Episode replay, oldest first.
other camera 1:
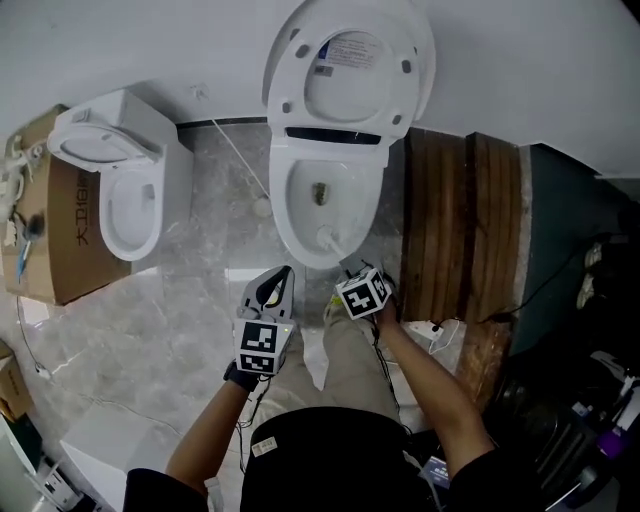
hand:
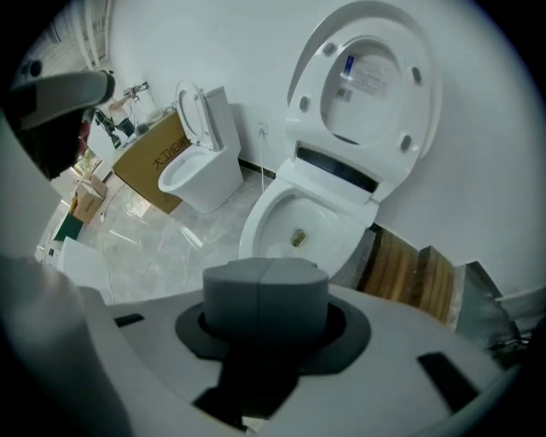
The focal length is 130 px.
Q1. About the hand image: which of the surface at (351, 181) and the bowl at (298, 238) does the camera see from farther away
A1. The bowl at (298, 238)

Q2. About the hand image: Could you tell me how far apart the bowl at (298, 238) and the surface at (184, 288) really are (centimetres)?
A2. 81.3 cm

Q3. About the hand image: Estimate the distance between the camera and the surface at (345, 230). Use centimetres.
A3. 41.3 cm

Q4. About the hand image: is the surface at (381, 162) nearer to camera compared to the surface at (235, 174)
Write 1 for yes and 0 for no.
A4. 1

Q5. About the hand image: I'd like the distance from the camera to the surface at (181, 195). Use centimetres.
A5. 68.2 cm

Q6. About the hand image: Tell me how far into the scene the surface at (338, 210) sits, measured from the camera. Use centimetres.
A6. 43.3 cm

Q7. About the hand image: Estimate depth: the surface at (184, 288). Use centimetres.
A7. 70.2 cm

